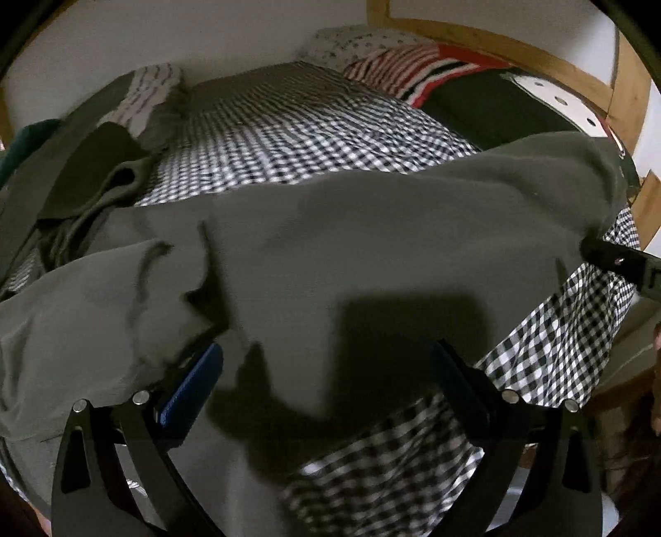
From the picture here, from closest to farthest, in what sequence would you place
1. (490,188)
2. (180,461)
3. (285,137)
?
(180,461) → (490,188) → (285,137)

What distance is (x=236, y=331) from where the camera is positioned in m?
0.15

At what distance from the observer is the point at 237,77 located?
0.69 metres

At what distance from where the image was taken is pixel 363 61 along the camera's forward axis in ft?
1.61

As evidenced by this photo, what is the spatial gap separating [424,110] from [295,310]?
0.43 meters

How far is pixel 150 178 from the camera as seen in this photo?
30.6cm

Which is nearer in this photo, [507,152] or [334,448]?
[334,448]

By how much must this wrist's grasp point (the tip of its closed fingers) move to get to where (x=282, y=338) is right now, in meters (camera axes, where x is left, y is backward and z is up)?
(0.026, -0.014, -0.001)

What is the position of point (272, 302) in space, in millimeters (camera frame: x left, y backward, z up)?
(35, -156, -17)

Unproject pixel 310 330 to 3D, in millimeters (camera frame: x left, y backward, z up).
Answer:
(10, -145, -31)

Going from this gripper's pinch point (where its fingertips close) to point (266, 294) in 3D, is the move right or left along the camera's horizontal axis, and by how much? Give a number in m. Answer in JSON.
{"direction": "left", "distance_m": 0.039}

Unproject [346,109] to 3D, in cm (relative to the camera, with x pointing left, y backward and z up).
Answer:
(-3.2, -37.3, 29.1)

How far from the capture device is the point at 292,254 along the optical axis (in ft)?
0.56

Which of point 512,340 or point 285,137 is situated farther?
point 285,137

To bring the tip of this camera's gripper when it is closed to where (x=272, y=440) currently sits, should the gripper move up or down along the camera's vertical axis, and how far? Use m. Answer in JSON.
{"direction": "down", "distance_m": 0.055}

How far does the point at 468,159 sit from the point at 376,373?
0.23 m

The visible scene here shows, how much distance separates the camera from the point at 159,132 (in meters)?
0.36

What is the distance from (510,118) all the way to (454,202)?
23.6 cm

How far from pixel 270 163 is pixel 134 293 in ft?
0.67

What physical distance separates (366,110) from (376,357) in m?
0.40

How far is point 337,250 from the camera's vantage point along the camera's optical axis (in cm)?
17.0

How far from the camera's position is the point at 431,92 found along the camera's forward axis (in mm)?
352

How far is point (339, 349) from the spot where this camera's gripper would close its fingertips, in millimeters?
12

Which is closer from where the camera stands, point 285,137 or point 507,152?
point 507,152

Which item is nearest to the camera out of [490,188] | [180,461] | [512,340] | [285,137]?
[180,461]

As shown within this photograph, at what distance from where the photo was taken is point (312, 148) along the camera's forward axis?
0.29 m

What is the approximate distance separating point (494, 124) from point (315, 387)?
39.9cm
